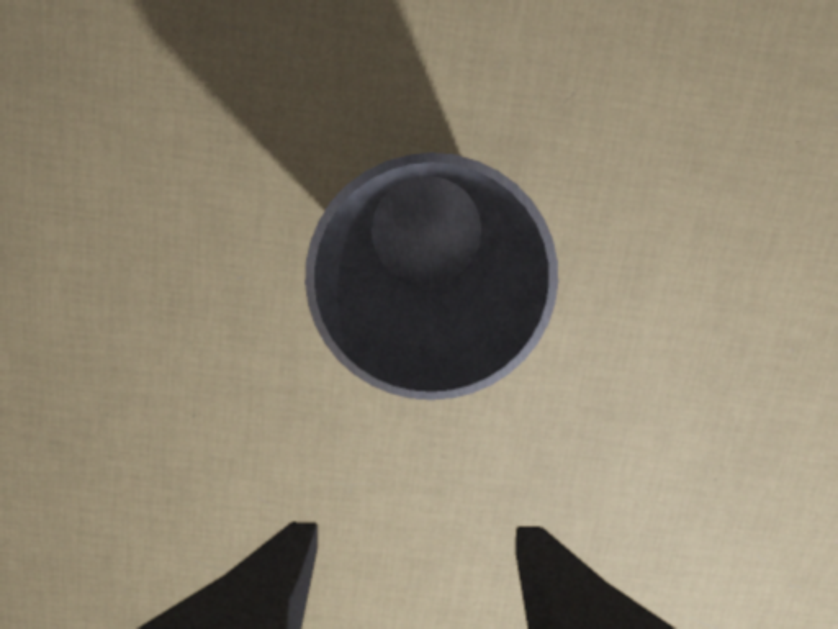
Prompt: Fingertips to the cup at 431,276: how far? [cm] A rough figure will do.
Response: 19 centimeters

Prompt: Camera frame question: should the TCP go up or down to point at the spot at pixel 729,167?
Response: up

Prompt: Is the spot at pixel 729,167 on the left or right of the gripper as seen in the photo?
Response: right

Prompt: What's the lateral misalignment of the spot at pixel 608,233 relative to the jaws? [cm] A rough figure will do.
Response: right by 9 centimeters

Prompt: Looking at this frame, how far are the fingertips from the spot at pixel 676,325? [cm] A rough figure will do.
Response: 23 centimeters

Prompt: In the wrist camera image, does the gripper need to move up or down to point straight at the spot at pixel 608,233?
Response: up

Prompt: How far must the end effector move forward until its tips are level with the spot at pixel 729,167? [cm] A rough figure will do.
Response: 19 centimeters

